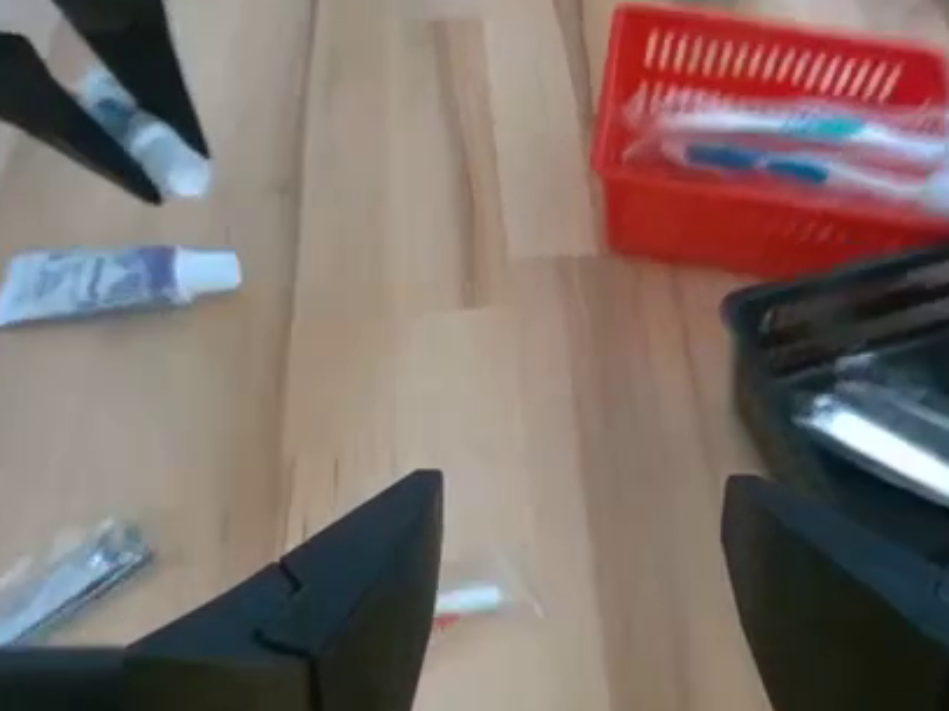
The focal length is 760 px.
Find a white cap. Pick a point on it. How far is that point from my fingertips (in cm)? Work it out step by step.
Where the fingertips would meet: at (602, 500), depth ≈ 10.9 cm
White cap: at (211, 273), depth ≈ 30.9 cm
Forward = object depth - fingertip depth = 30.9 - 10.9 = 20.0 cm
Right of the fingertips ≈ -14.0 cm
Down from the fingertips ≈ -5.8 cm
Distance = √(forward² + right² + down²) = √(20.0² + (-14.0)² + (-5.8)²) = 25.1 cm
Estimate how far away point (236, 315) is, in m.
0.315
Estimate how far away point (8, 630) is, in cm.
23.9
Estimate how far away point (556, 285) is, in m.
0.331
